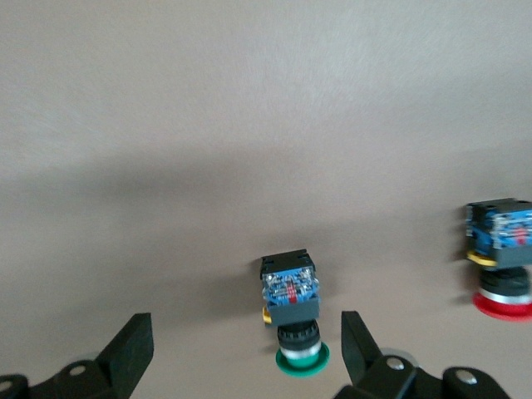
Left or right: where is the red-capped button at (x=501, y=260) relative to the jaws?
right

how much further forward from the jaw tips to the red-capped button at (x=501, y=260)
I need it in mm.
39

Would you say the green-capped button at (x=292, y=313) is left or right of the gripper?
right

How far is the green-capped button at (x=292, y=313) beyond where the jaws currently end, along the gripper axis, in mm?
37

